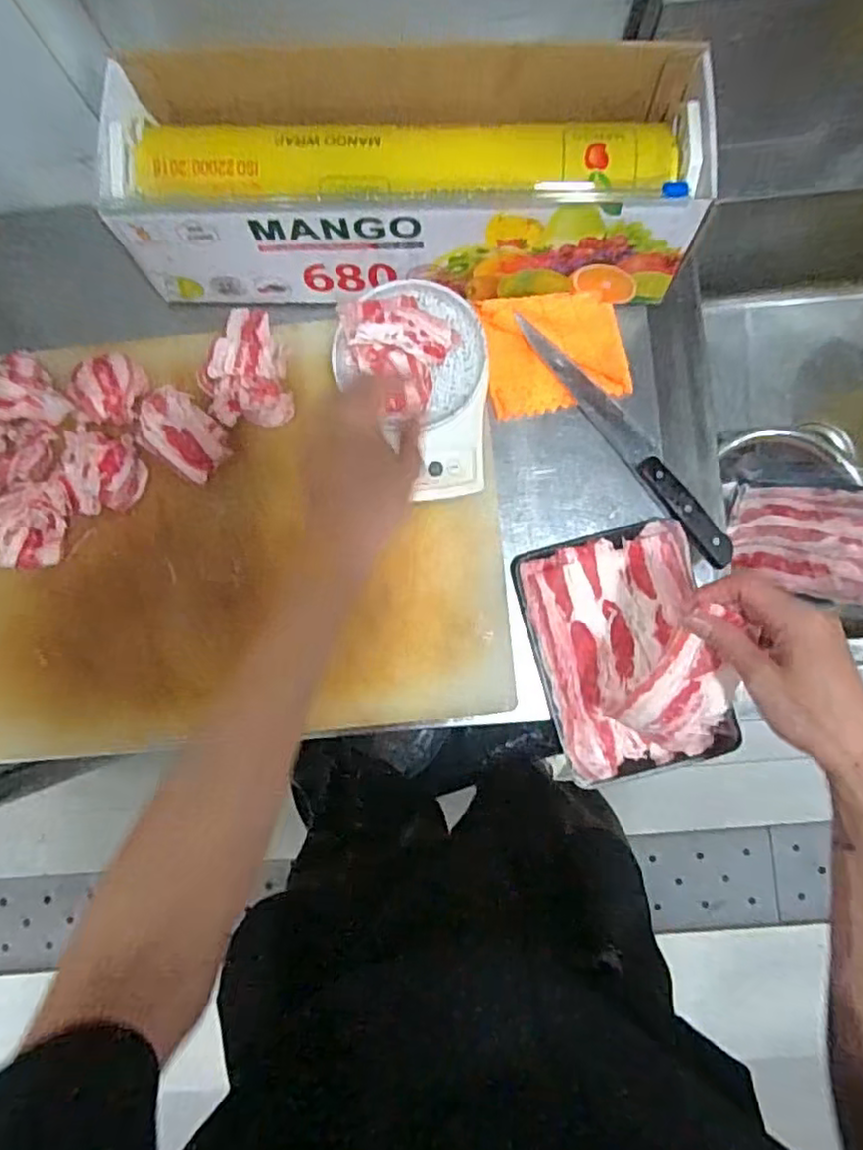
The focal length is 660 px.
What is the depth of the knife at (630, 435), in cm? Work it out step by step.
Opposite edges: (519, 316), (727, 568)
Physical size parallel to the image plane ≈ 31.7 cm
Apparent size = √((727 - 519)² + (568 - 316)²) = 327 px
Distance from the camera = focal length × physical size / apparent size = 660 × 31.7 / 327 = 64.0 cm
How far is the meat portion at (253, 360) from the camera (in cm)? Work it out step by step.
Opposite edges: (254, 309), (254, 425)
Physical size parallel to the image plane ≈ 10.9 cm
Apparent size = 425 - 309 = 116 px
Distance from the camera = focal length × physical size / apparent size = 660 × 10.9 / 116 = 62.0 cm
